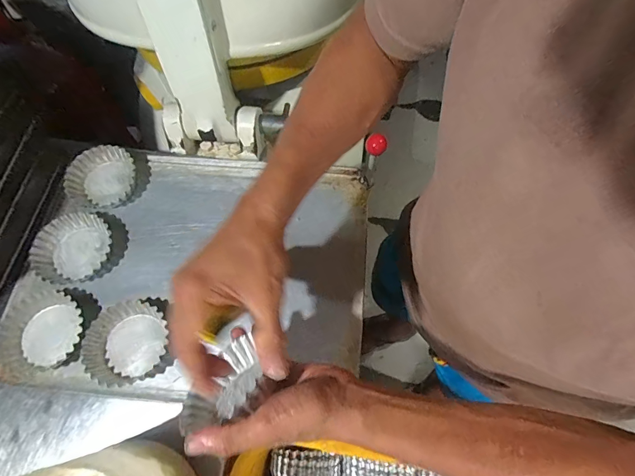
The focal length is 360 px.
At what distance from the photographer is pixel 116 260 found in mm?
503

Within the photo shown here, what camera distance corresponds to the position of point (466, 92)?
0.789ft

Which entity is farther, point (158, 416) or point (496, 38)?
point (158, 416)

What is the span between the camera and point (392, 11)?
28.5 centimetres

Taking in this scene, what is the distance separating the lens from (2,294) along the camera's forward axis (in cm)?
50.5

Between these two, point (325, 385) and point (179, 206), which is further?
point (179, 206)

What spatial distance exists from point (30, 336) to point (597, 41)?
24.36 inches

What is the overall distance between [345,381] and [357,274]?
197mm

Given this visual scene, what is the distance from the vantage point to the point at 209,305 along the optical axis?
0.821 feet

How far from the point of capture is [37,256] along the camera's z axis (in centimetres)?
49.0

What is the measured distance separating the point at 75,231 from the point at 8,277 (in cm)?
11.5

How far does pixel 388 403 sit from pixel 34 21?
1.350m

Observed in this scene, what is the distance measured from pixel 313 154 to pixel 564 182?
0.182 metres

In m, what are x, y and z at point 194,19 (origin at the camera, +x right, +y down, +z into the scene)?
(-0.173, -0.306, 0.514)

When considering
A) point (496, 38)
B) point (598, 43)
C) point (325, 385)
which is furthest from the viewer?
point (325, 385)

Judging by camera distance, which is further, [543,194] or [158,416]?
[158,416]

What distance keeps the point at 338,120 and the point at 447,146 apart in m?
0.096

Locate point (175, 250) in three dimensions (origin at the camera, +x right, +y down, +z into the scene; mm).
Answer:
(-199, 18, 504)

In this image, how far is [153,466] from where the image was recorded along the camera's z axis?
34.2cm

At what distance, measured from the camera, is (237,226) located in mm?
275

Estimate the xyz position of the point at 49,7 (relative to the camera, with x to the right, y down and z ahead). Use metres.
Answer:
(-0.709, -0.609, 0.976)

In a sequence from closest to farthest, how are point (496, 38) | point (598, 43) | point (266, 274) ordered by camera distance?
point (598, 43), point (496, 38), point (266, 274)

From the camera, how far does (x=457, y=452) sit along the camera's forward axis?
256 mm
